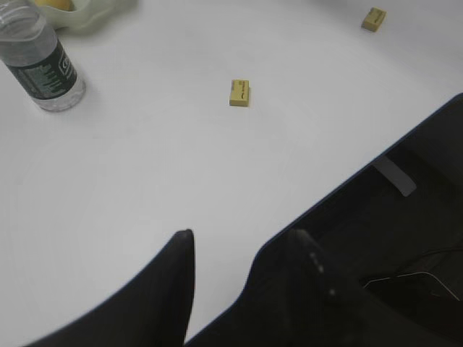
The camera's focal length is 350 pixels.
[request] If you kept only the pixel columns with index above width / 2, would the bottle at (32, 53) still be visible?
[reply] no
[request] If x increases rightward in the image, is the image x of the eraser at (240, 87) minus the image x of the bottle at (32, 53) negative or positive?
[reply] positive
